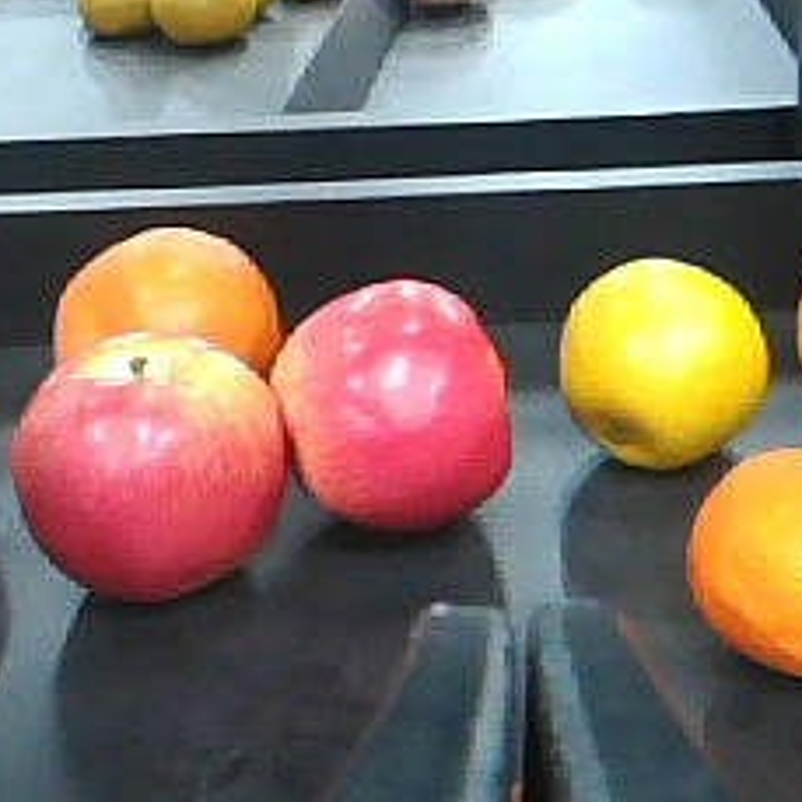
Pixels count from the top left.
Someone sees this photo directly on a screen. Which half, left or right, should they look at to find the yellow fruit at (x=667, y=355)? Right.
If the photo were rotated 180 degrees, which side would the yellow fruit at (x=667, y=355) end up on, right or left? Left.
